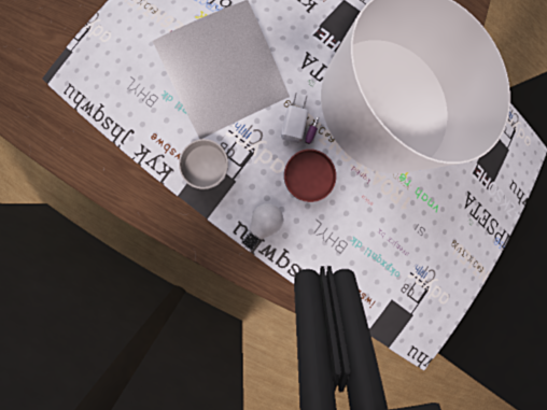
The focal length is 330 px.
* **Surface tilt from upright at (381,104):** 90°
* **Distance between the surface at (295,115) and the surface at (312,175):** 7.2 centimeters
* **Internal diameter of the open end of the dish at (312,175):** 5.7 centimeters
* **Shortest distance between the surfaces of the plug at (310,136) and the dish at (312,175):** 0.7 centimeters
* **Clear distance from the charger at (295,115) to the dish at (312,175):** 1.0 centimeters
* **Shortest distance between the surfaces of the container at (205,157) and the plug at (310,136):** 9.2 centimeters
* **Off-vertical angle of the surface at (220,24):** 67°
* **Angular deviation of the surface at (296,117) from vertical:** 90°
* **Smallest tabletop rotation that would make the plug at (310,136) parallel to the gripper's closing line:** 69°
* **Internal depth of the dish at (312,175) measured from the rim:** 1.0 centimeters
